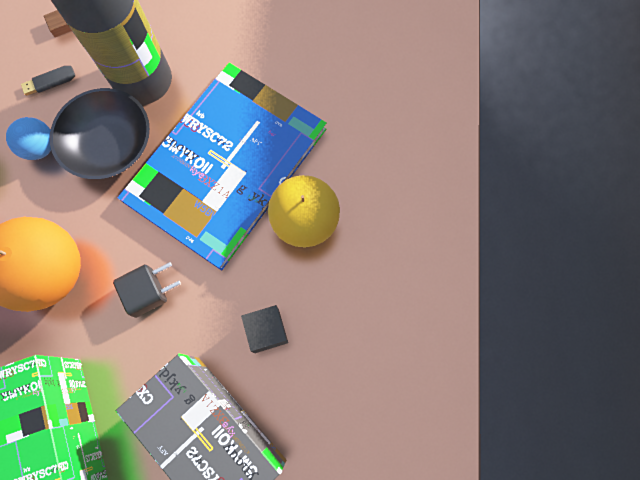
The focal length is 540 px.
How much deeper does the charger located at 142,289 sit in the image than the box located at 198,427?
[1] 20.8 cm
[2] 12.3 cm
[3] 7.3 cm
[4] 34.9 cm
3

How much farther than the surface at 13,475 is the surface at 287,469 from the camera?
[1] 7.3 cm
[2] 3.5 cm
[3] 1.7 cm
1

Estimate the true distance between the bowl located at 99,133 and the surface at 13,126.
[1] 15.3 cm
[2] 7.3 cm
2

